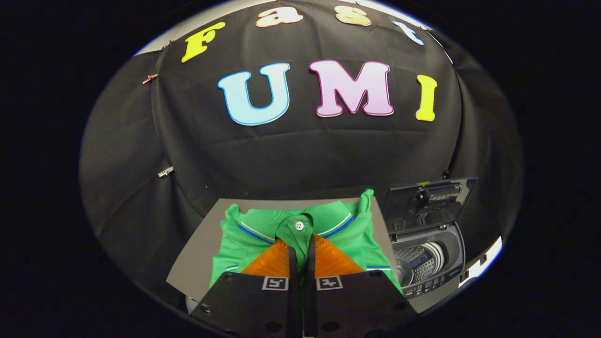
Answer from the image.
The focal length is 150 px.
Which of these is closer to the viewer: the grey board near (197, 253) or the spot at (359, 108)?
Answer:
grey board near (197, 253)
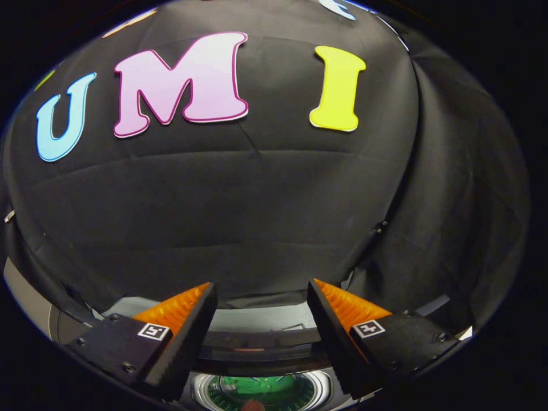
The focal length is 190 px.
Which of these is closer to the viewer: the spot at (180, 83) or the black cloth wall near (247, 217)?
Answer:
spot at (180, 83)
